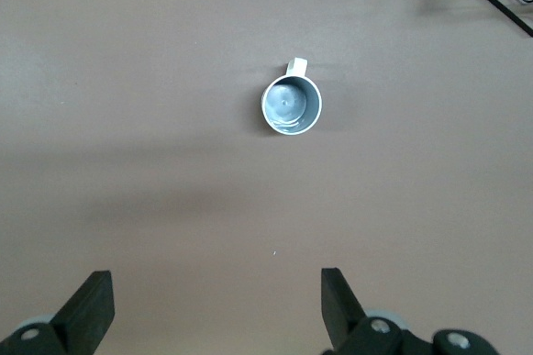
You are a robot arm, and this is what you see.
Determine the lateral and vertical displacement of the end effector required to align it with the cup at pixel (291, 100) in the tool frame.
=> Right 9.5 cm and up 8.4 cm
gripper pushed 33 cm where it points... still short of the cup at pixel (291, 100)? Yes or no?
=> Yes
